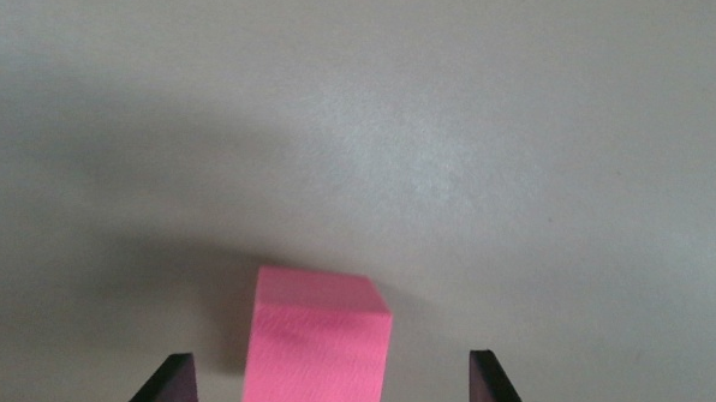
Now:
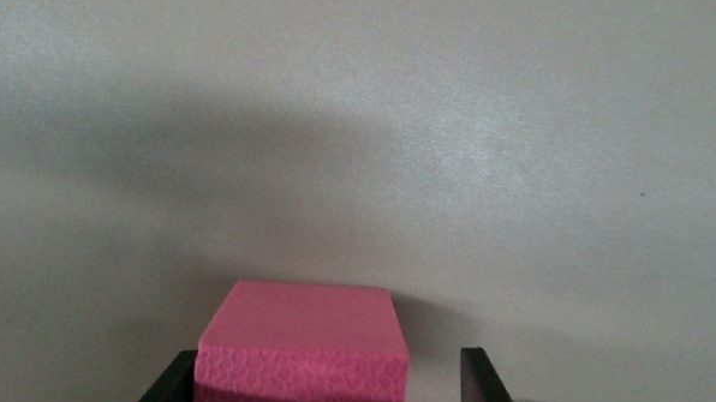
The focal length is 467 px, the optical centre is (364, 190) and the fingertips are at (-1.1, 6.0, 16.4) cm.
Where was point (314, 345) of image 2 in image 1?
[331, 308]
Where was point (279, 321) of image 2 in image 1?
[302, 293]
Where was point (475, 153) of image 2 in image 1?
[439, 183]
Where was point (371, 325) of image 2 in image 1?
[366, 300]
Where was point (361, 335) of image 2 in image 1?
[361, 304]
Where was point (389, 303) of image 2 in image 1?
[375, 287]
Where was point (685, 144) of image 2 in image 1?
[579, 187]
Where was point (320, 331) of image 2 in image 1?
[331, 301]
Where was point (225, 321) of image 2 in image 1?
[268, 290]
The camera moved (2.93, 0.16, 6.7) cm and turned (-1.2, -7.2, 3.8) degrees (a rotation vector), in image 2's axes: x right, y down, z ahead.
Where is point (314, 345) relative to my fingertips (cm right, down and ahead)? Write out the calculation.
In image 1: (331, 308)
Lens distortion: small
Without the rotation = (331, 308) rotated by (1.2, 7.2, -3.8) degrees = (397, 298)
Parallax in x = 397 − 314 = 83 px
Pixels from centre = 397 − 364 = 33 px
Depth = (focal length × move right − pixels from centre × move ahead) ÷ parallax = (467 × 2.93 − 33 × 6.7) ÷ 83 = (1368.31 − 221.1) ÷ 83 = 1147.21 ÷ 83 = 13.8 cm
Right of the camera = (x − centre x) × depth ÷ focal length = (314 − 364) × 13.8 ÷ 467 = -1.5 cm
Down from the camera = (y − centre y) × depth ÷ focal length = (345 − 190) × 13.8 ÷ 467 = 4.6 cm
Offset = (right, down, depth) − fingertips = (-1.5, 4.6, 13.8) − (-1.1, 6.0, 16.4) = (-0.4, -1.4, -2.6) cm
Between the fingers? maybe
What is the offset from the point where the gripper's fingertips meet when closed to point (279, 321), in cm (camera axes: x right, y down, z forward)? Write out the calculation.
In image 1: (302, 293)
Lens distortion: small
Without the rotation = (302, 293) rotated by (1.2, 7.2, -3.8) degrees = (368, 284)
Parallax in x = 368 − 279 = 89 px
Pixels from centre = 368 − 364 = 4 px
Depth = (focal length × move right − pixels from centre × move ahead) ÷ parallax = (467 × 2.93 − 4 × 6.7) ÷ 89 = (1368.31 − 26.8) ÷ 89 = 1341.51 ÷ 89 = 15.1 cm
Right of the camera = (x − centre x) × depth ÷ focal length = (279 − 364) × 15.1 ÷ 467 = -2.7 cm
Down from the camera = (y − centre y) × depth ÷ focal length = (321 − 190) × 15.1 ÷ 467 = 4.2 cm
Offset = (right, down, depth) − fingertips = (-2.7, 4.2, 15.1) − (-1.1, 6.0, 16.4) = (-1.6, -1.8, -1.3) cm
Between the fingers? no
